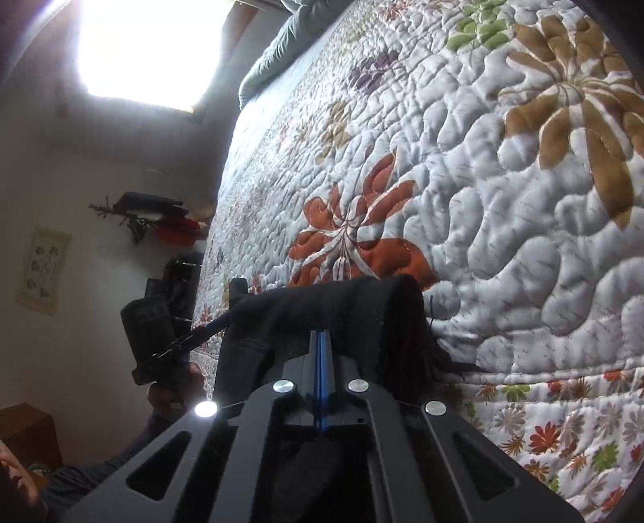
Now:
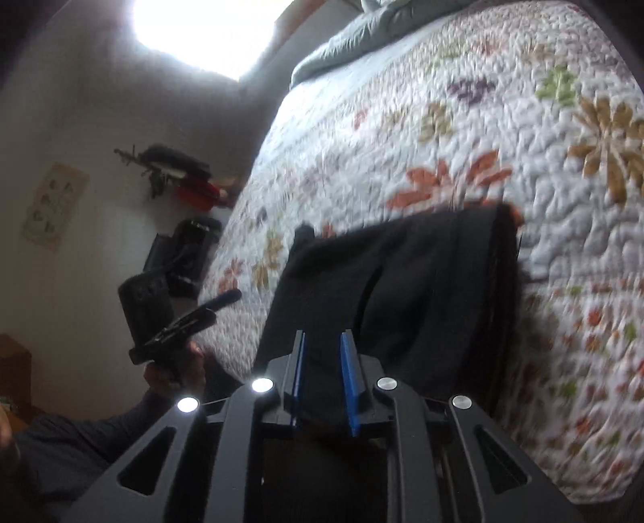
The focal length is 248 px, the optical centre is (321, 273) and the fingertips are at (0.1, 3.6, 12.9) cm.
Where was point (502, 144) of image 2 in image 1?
[402, 141]
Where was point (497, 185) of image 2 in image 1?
[395, 215]
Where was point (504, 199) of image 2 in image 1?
[404, 237]
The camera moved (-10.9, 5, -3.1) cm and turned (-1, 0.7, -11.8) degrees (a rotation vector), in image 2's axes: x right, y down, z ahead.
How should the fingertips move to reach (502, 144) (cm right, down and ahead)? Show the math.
In image 1: (402, 141)
Lens distortion: too large to triangulate
Depth ≈ 16.8 cm
Right of the camera ≈ 17.8 cm
Down from the camera ≈ -12.7 cm
From the fingertips = (right, down, depth) - fingertips = (17.8, -12.7, 16.8) - (0.1, 3.6, 12.9) = (17.7, -16.3, 3.9) cm
Is that point where the fingertips would close? no
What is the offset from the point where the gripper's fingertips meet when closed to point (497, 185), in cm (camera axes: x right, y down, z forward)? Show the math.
In image 1: (395, 215)
Lens distortion: too large to triangulate
Depth ≈ 16.7 cm
Right of the camera ≈ 15.5 cm
Down from the camera ≈ -7.8 cm
From the fingertips = (right, down, depth) - fingertips = (15.5, -7.8, 16.7) - (0.1, 3.6, 12.9) = (15.4, -11.4, 3.8) cm
Is that point where the fingertips would close? no
